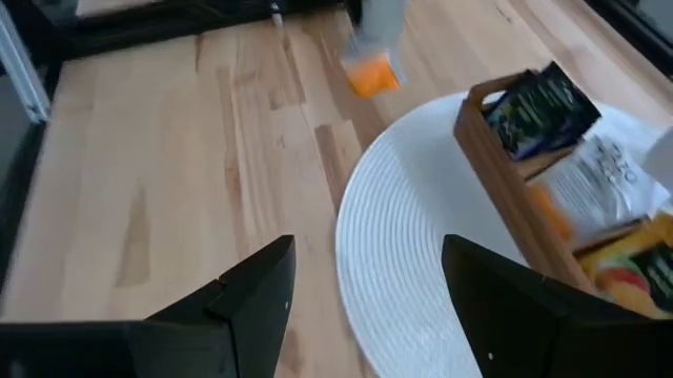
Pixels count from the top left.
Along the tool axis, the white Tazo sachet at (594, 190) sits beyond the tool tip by 16 centimetres.
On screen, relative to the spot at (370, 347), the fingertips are higher.
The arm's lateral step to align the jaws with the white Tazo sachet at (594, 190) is 19 centimetres to the right.
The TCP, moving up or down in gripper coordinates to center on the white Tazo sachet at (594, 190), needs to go 4 centimetres down.
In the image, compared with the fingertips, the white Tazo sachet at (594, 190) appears higher.
